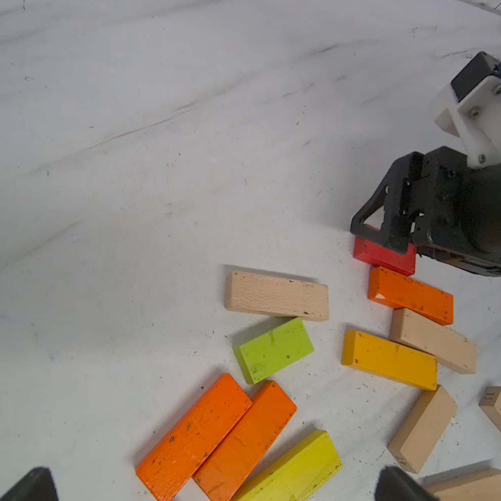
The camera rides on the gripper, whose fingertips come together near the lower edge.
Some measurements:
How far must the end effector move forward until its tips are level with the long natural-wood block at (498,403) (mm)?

184

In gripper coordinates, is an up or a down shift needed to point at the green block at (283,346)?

down

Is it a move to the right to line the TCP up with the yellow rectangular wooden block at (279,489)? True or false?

True

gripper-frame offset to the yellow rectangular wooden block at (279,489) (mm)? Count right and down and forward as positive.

(+52, +144, +97)

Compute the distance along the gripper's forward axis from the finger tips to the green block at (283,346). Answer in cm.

16.2

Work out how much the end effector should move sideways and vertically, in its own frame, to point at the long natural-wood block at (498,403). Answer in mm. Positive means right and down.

(+280, +151)

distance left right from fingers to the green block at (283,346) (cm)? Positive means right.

+6.1

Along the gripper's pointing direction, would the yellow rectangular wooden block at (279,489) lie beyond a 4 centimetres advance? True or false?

True

